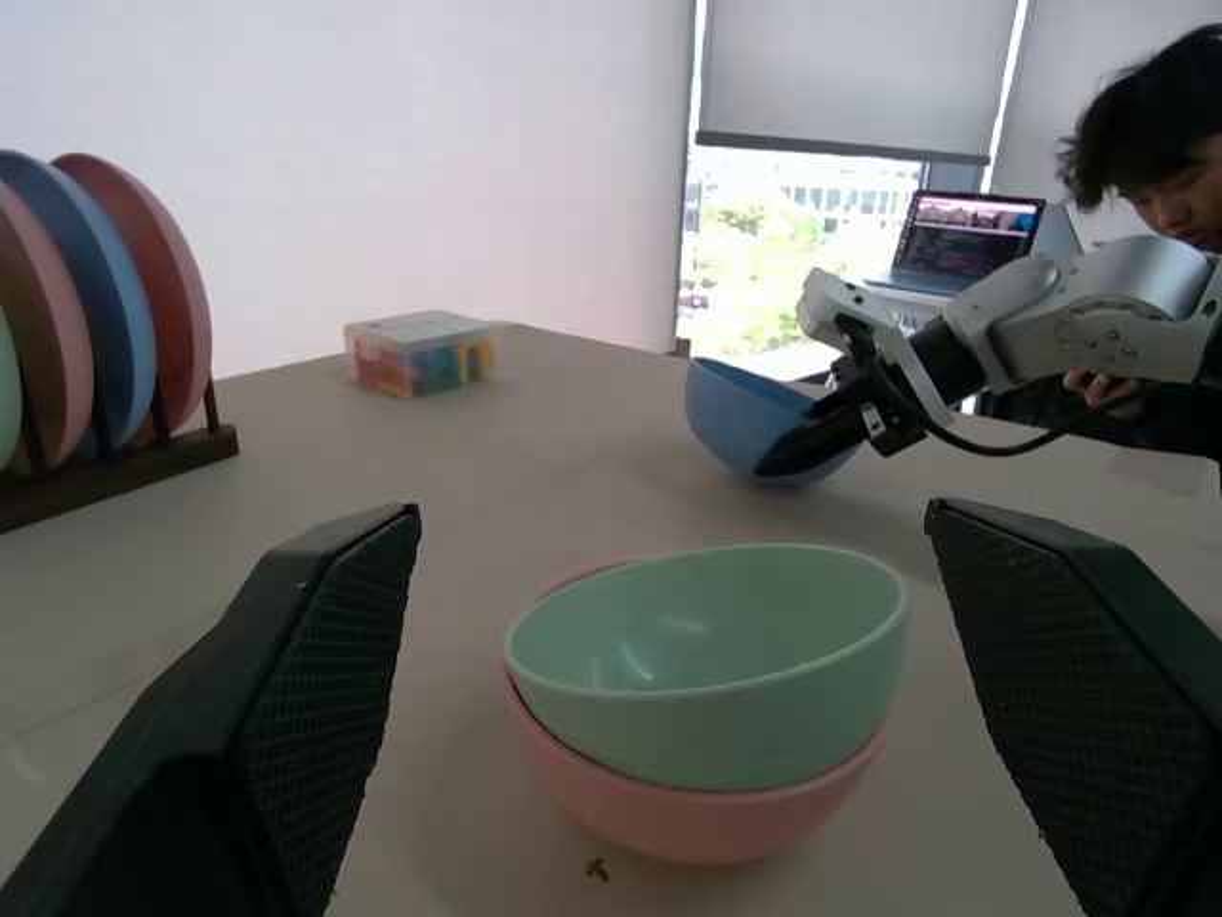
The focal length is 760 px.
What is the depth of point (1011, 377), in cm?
42.9
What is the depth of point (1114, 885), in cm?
6.7
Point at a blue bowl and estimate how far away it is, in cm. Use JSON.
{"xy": [739, 411], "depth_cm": 48.0}
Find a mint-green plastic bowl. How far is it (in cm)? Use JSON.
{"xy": [770, 679], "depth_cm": 18.9}
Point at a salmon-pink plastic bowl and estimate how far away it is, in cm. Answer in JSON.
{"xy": [680, 826], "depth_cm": 20.5}
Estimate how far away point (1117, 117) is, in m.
0.615
